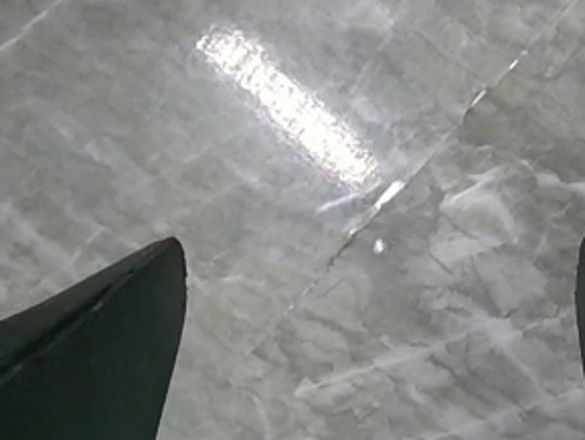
closer to viewer the spot at pixel [126, 74] vs the spot at pixel [513, 153]:
The spot at pixel [513, 153].
3D dist the spot at pixel [373, 406] to the spot at pixel [126, 74]:
0.137m.
line length the spot at pixel [513, 153] to the spot at pixel [335, 436]:
0.113m.
the spot at pixel [239, 84] to the spot at pixel [343, 424] straight line:
0.117m.
distance from camera to the spot at pixel [343, 424]:
0.270m.
depth at the spot at pixel [335, 436]:
0.272m.
